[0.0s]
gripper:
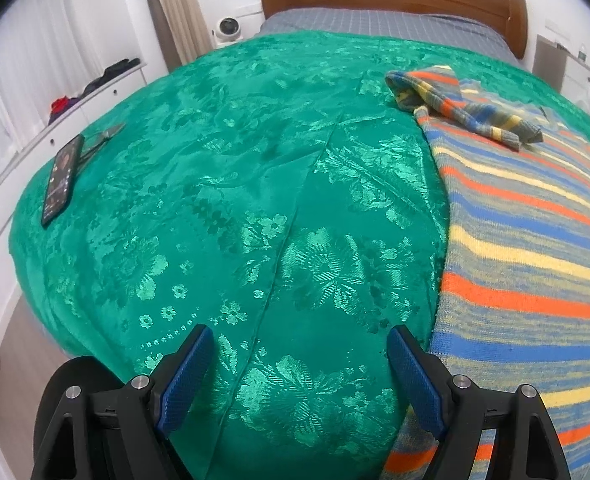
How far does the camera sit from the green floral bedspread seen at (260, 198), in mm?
Depth: 158 millimetres.
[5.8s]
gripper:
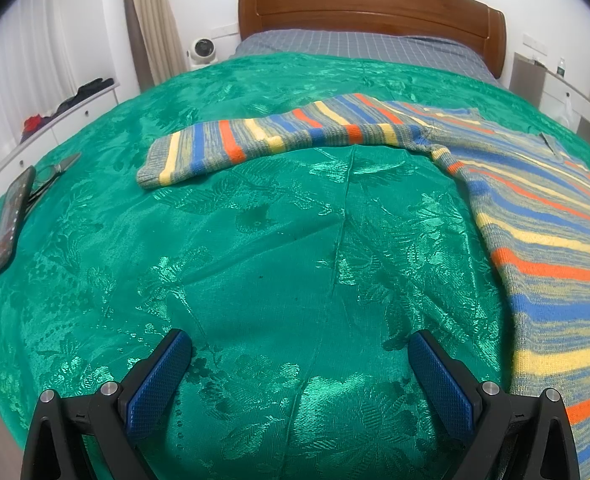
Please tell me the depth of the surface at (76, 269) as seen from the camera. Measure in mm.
It's about 109 millimetres away.
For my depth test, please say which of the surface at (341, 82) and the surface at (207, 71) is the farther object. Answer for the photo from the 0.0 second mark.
The surface at (207, 71).
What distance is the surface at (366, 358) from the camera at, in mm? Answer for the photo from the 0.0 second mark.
Looks like 100 millimetres.
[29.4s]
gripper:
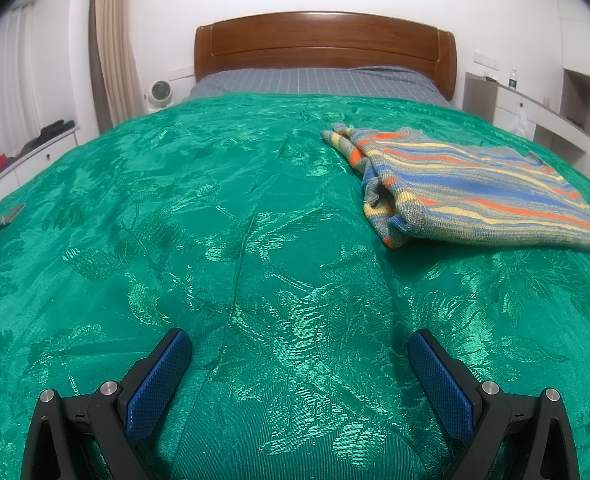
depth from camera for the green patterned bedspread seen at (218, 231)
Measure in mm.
Maybe 135 millimetres.
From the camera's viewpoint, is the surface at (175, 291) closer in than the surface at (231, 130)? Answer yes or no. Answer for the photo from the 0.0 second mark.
yes
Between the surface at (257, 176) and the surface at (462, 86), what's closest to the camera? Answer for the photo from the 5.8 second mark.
It's the surface at (257, 176).
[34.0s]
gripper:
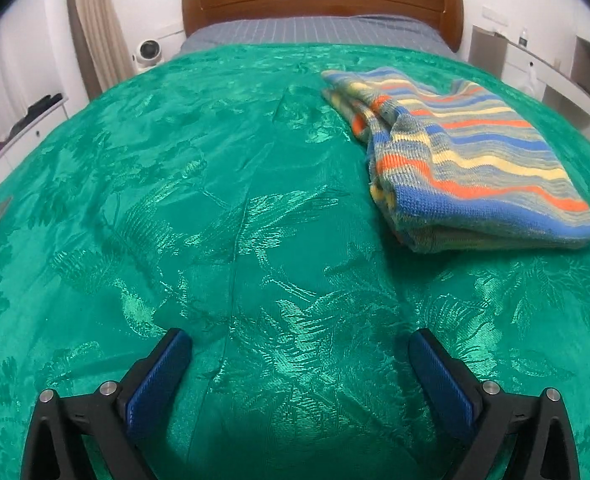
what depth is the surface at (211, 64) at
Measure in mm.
It's about 490 millimetres away.
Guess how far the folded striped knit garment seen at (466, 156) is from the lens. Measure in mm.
The folded striped knit garment seen at (466, 156) sits about 121 millimetres away.
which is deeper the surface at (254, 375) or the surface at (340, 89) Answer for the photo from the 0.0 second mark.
It would be the surface at (340, 89).
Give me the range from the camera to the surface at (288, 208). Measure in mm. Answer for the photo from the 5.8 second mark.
That's 134 millimetres.
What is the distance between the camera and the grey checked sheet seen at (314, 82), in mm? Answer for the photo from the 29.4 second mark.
Maybe 1165 millimetres.
